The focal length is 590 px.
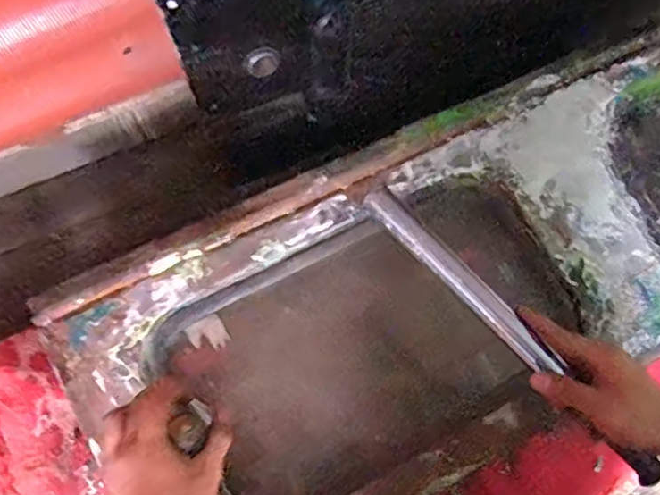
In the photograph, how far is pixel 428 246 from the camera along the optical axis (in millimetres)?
491

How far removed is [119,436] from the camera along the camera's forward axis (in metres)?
0.47

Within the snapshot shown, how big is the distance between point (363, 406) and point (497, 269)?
0.744ft

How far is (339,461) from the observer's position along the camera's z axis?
2.106 feet

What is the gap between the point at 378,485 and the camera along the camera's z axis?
2.063ft

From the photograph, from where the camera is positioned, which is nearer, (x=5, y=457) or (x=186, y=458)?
(x=186, y=458)

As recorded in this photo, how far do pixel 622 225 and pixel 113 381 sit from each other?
1.997ft

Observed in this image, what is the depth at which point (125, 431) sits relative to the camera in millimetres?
469

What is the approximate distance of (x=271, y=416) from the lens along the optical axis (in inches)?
25.95

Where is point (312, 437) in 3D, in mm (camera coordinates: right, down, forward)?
(-18, 215, 653)

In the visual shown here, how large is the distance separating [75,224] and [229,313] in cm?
25.4

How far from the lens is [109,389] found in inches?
24.93

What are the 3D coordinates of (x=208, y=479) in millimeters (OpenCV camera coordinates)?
(-95, 186, 470)

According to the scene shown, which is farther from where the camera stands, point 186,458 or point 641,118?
point 641,118

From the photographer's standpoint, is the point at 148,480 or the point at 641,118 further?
the point at 641,118

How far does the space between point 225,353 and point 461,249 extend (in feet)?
0.97

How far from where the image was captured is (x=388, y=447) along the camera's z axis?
2.106 ft

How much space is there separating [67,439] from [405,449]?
369 millimetres

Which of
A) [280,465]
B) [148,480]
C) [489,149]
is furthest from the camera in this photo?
[489,149]

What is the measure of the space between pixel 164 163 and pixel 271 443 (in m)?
0.38

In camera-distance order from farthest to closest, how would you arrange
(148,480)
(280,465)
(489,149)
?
(489,149) > (280,465) > (148,480)

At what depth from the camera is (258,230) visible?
692 mm

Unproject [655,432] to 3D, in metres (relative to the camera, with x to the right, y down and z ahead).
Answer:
(0.253, 0.143, 0.419)
